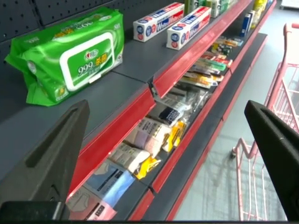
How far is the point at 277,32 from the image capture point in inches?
99.60

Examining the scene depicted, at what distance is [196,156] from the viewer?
1181mm

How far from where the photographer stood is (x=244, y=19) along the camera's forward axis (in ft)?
4.487

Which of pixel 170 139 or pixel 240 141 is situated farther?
pixel 240 141

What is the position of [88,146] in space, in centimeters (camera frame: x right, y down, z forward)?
(-8.5, 4.9, 28.7)

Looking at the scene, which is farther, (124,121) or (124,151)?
(124,151)

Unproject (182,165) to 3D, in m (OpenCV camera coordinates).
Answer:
(0.184, 0.303, 1.136)

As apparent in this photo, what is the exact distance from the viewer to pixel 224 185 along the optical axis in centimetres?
119.0

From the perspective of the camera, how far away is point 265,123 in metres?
0.112

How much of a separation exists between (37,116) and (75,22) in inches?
6.76

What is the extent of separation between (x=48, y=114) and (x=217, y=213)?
1.058 metres

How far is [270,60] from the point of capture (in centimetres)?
210.6

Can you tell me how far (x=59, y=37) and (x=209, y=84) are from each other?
0.857 metres

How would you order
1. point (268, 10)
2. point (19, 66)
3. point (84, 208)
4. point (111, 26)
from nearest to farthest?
point (19, 66) < point (111, 26) < point (84, 208) < point (268, 10)

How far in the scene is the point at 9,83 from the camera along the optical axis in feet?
1.332

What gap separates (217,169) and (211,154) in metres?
0.107

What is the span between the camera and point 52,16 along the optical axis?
0.532m
